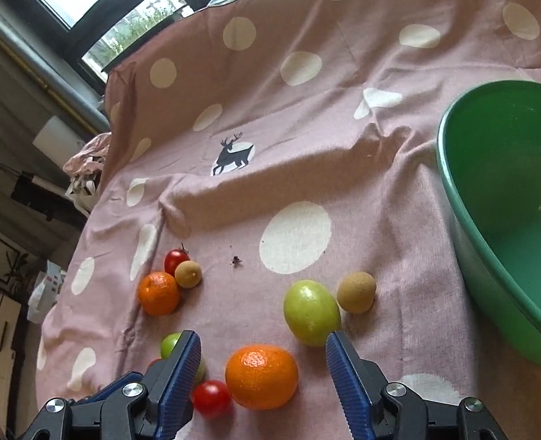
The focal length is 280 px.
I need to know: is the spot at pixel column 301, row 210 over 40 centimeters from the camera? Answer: No.
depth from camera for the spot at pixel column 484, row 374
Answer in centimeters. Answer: Looks like 10.2 centimeters.
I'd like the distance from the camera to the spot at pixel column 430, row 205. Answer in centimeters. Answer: I'd say 16.3 centimeters.
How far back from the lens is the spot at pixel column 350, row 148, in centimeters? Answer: Looks like 22.9 centimeters.
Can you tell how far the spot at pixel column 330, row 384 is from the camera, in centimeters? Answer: Its depth is about 14.7 centimeters.
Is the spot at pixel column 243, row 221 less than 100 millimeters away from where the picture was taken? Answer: No.
